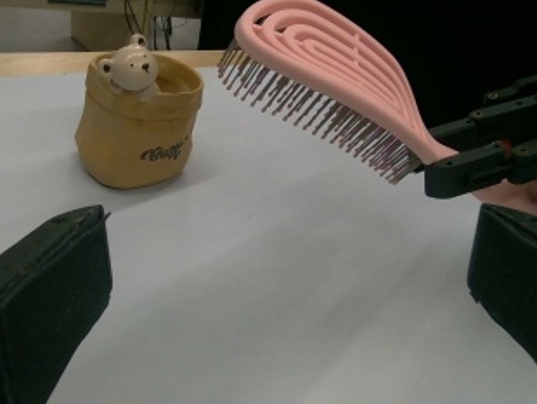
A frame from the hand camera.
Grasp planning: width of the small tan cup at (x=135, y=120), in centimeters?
7.2 centimeters
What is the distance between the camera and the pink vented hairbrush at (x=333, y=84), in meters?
0.158 meters
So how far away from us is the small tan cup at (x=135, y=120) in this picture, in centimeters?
24.0 centimeters
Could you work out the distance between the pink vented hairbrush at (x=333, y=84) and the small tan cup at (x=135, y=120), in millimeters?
135 millimeters
